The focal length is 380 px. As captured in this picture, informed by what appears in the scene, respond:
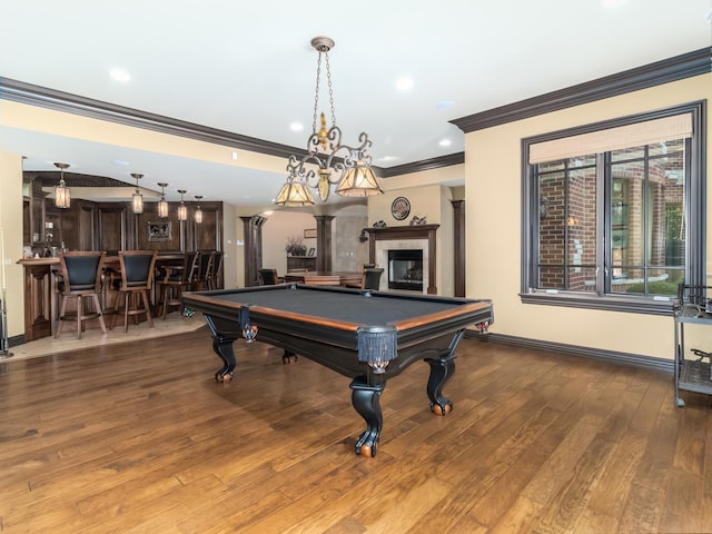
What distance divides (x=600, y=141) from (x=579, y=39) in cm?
119

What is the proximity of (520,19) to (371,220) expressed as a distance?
5.16 metres

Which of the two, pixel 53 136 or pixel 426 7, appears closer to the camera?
pixel 426 7

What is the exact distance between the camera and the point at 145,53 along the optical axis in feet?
10.3

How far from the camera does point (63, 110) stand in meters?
3.95

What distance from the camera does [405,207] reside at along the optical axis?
284 inches

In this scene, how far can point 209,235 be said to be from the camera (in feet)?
32.1

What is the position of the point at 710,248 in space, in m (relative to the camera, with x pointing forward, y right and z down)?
(3.22, 3.01, -0.16)

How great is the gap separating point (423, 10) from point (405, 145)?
3.12m

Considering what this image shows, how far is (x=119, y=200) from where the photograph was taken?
911 centimetres

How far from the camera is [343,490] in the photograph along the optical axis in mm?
1783

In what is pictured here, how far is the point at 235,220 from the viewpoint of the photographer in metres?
10.4

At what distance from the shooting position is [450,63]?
3.34 metres

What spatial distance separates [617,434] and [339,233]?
913cm

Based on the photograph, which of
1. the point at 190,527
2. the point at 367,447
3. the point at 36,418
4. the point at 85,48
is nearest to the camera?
the point at 190,527

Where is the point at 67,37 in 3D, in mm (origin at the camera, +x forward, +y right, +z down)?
(2900, -2208, -1757)

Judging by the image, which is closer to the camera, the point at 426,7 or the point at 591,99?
the point at 426,7

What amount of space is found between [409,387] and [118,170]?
17.8ft

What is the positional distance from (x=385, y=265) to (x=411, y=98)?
4.00m

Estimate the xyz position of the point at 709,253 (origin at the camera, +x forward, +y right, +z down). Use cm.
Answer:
(322, 300, -12)

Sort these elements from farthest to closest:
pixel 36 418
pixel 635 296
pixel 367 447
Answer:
1. pixel 635 296
2. pixel 36 418
3. pixel 367 447

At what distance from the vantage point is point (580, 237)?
13.6ft

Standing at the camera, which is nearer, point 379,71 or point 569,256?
point 379,71
